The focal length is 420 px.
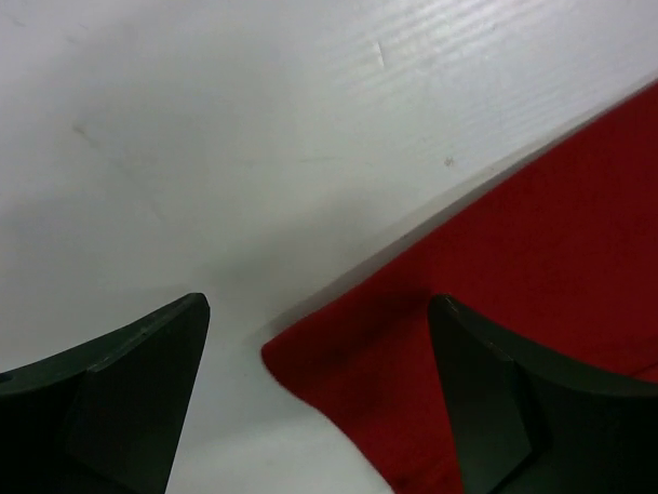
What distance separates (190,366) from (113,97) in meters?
0.090

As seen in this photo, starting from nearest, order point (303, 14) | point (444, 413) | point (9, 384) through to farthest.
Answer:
point (9, 384)
point (303, 14)
point (444, 413)

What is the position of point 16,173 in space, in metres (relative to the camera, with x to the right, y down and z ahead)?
(-0.105, -0.025, 0.142)

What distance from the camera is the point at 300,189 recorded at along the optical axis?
0.496 ft

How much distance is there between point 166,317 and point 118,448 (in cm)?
3.8

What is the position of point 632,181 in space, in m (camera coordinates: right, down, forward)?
(0.113, -0.025, 0.155)

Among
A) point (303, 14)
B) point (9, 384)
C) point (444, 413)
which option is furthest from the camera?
point (444, 413)

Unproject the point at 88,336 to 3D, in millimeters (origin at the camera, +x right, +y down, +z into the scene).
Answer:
(-95, 35, 165)

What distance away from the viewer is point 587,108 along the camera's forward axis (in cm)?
14.8

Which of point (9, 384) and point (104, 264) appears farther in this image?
point (104, 264)

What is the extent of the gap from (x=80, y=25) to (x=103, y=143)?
35 millimetres

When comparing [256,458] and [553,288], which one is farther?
[256,458]

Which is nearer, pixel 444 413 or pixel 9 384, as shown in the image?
pixel 9 384

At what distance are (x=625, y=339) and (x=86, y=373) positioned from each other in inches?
7.89

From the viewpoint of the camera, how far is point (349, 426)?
0.185 metres

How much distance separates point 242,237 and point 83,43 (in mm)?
77

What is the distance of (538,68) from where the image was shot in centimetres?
14.2

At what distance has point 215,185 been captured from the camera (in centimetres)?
14.9

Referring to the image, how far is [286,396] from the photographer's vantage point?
0.183m

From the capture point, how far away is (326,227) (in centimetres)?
15.7

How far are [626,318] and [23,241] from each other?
23.8 cm

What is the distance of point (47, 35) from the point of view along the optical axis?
129mm

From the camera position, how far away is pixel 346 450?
19.7 cm
